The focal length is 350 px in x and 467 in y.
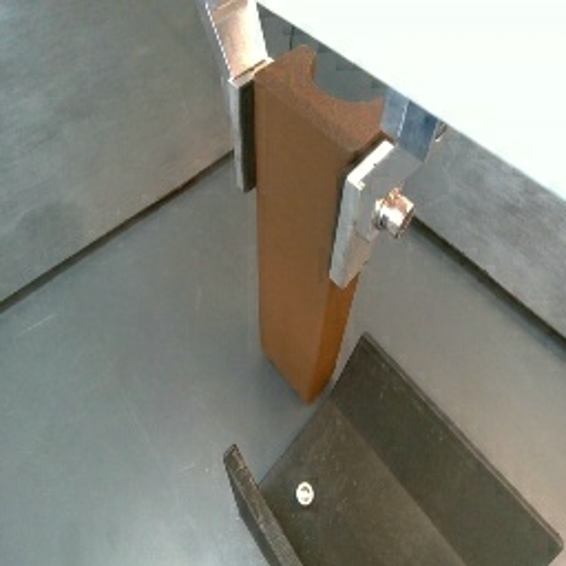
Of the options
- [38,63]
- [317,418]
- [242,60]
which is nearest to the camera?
[242,60]

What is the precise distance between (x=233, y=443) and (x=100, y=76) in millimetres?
252

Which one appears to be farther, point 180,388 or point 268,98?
point 180,388

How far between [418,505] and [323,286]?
115 millimetres

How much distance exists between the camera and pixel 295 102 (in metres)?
0.125

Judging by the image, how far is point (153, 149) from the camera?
0.315m

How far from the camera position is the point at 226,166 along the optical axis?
1.154ft

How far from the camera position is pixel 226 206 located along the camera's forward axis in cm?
32.4

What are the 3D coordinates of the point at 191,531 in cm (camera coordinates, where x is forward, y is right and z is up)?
(19.7, -4.9, -10.6)

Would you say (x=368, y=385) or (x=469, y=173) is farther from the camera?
(x=469, y=173)

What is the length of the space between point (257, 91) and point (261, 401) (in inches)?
6.02

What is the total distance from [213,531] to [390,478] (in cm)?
10.5

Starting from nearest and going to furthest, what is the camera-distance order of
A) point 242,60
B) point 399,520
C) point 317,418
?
point 242,60, point 399,520, point 317,418

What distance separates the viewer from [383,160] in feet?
0.348

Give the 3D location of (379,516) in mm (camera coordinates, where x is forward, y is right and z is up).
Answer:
(193, 58, -97)

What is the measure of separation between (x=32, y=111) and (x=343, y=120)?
267 mm

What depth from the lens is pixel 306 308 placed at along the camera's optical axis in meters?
0.181

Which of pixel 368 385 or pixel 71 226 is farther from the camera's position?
pixel 71 226

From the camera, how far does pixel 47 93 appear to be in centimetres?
27.3

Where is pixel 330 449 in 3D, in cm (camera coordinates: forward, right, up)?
(21.1, 3.3, -7.5)

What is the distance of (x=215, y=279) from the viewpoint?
11.15 inches

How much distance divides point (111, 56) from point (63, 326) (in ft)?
0.575

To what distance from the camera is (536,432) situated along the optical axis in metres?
0.222
